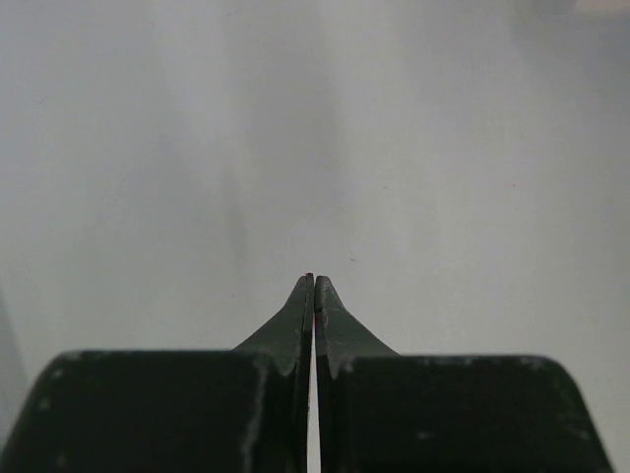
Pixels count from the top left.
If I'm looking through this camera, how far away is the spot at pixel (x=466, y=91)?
25.9 cm
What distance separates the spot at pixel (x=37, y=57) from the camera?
25.0 cm
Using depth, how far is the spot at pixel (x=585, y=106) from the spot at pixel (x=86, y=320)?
37.6 cm
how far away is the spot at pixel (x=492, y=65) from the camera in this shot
25.7 cm
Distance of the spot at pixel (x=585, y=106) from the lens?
26.2 cm
